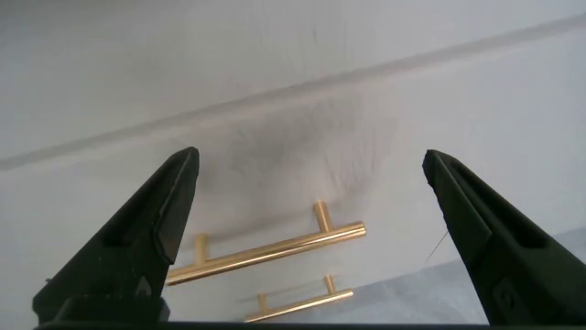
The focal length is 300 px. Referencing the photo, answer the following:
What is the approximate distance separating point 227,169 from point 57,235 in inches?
6.13

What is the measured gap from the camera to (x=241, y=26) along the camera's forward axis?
153mm

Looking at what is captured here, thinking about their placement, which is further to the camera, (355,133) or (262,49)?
(355,133)

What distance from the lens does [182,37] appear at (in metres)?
0.150

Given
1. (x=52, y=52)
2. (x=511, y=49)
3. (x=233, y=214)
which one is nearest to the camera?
(x=52, y=52)

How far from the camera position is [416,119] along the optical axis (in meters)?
0.241

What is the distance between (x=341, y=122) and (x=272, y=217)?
0.131m

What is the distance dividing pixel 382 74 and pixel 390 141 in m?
0.074

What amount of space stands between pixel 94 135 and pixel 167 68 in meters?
0.066

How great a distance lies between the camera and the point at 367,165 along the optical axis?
0.274 metres

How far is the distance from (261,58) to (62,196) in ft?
0.580

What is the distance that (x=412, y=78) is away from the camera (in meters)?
0.207

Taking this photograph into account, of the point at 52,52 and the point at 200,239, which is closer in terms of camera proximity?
the point at 52,52

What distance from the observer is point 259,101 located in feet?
0.627

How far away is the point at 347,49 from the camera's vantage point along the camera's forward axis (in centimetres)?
17.8

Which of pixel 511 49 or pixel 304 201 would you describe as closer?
pixel 511 49

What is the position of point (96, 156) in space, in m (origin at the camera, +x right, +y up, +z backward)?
(-0.128, 0.004, -0.194)

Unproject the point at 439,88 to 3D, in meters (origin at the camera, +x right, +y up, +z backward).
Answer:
(0.108, 0.055, -0.220)

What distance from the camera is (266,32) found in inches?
6.25

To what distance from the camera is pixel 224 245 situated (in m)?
0.321

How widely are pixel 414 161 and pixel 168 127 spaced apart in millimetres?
214

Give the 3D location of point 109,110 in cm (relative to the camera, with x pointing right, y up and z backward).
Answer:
(-10.5, 3.0, -17.1)

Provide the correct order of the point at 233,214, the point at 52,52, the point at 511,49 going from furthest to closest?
the point at 233,214 > the point at 511,49 > the point at 52,52
